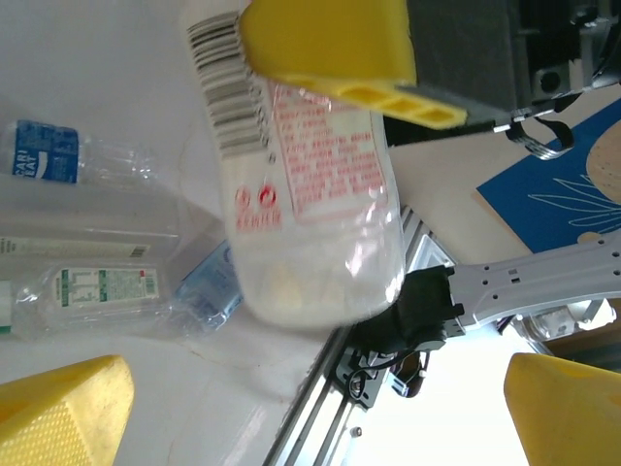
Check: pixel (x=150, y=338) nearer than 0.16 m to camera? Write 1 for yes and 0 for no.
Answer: 0
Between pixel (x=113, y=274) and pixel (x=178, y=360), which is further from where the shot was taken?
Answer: pixel (x=178, y=360)
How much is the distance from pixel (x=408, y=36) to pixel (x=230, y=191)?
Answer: 0.058 m
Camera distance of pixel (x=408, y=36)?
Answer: 0.081 m
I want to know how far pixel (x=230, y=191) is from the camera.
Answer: 0.106 m
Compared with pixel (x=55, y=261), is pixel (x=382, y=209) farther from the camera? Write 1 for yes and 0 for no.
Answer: 0
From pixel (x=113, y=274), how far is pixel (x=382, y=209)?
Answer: 0.274 m
